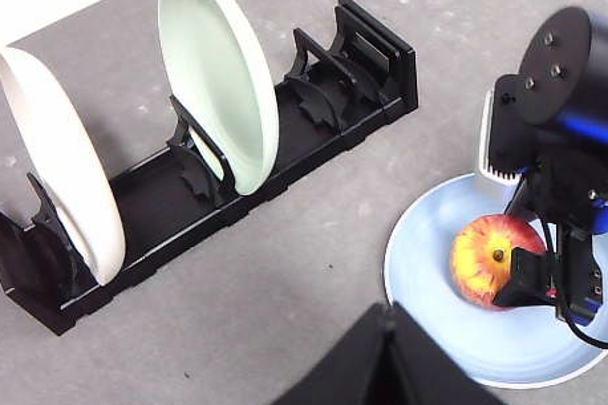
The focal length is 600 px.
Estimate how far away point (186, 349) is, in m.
0.502
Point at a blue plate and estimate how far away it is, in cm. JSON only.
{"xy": [515, 348], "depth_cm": 47.0}
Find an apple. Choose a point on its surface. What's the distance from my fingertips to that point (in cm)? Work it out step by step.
Where the fingertips would meet: pixel (390, 345), depth: about 12.3 cm
Apple: pixel (479, 259), depth: about 46.4 cm
Forward = object depth - fingertip depth = 46.4 - 12.3 = 34.1 cm
Right of the fingertips: about 7.2 cm
Down from the fingertips: about 1.6 cm
Distance = sqrt(forward^2 + right^2 + down^2) = sqrt(34.1^2 + 7.2^2 + 1.6^2) = 34.9 cm
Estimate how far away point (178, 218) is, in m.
0.576
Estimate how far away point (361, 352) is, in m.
0.104
